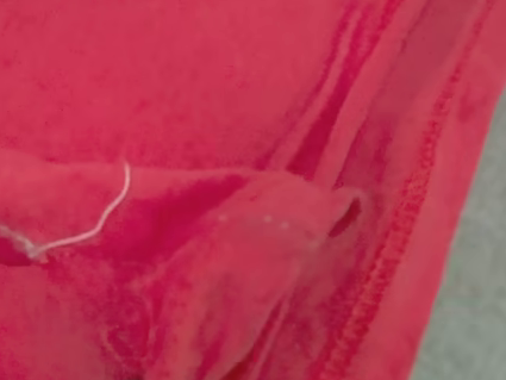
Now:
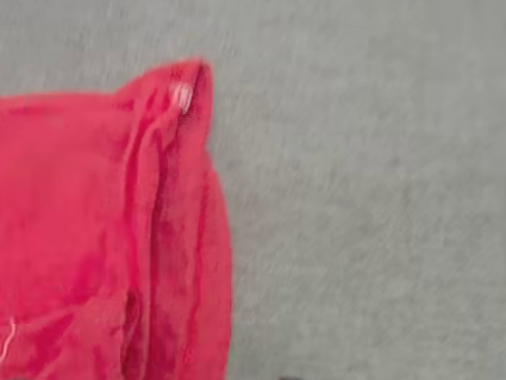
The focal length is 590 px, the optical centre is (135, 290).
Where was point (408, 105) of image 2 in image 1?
out of view
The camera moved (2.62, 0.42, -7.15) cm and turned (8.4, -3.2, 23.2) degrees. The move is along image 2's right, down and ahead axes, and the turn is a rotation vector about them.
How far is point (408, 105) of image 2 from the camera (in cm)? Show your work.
In image 1: out of view, so can't triangulate
Depth ≈ 21.7 cm
